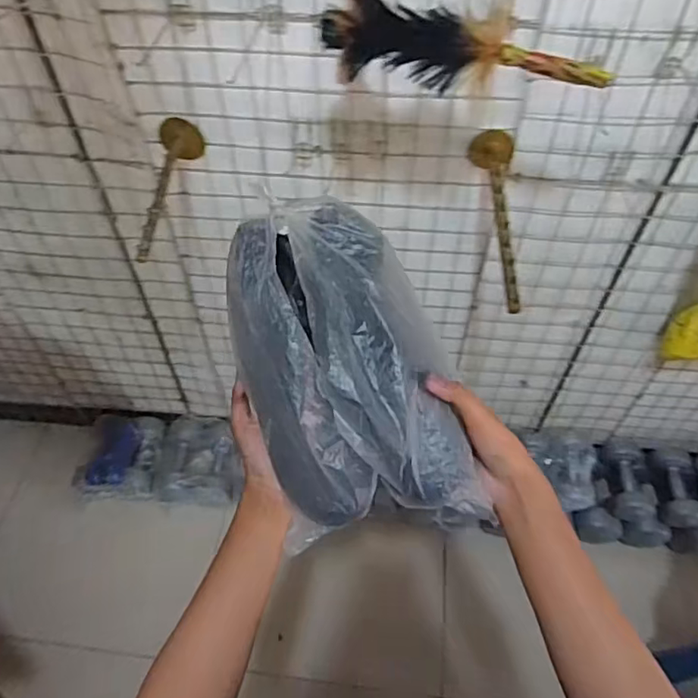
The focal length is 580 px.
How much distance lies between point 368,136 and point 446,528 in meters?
1.03

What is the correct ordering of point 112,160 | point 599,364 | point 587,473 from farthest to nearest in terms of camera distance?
point 587,473
point 599,364
point 112,160

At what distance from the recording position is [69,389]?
1663mm

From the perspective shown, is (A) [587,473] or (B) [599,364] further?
(A) [587,473]

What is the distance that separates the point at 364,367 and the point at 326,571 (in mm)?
1171

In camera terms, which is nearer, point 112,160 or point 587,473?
point 112,160

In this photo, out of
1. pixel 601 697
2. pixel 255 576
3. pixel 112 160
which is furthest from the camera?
pixel 112 160

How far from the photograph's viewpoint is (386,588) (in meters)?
1.46

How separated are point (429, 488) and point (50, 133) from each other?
87.8cm

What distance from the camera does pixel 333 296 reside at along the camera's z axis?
0.48 m

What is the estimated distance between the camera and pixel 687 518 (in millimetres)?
1392

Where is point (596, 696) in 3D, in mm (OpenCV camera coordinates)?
(177, 248, 416)

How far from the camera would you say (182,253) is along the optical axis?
1.17 metres

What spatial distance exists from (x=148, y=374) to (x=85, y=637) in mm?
763

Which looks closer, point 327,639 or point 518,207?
point 518,207

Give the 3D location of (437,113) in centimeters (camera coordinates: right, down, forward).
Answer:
(13.4, -35.5, 87.5)

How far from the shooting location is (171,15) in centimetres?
79.3

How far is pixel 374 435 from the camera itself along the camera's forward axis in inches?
18.21

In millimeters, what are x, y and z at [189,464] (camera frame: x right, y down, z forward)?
(-453, 329, 1648)

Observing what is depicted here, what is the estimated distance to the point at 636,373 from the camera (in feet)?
4.38

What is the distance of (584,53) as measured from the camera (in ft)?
2.56

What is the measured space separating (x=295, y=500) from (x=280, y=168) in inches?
25.88

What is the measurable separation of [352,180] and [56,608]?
1.44m
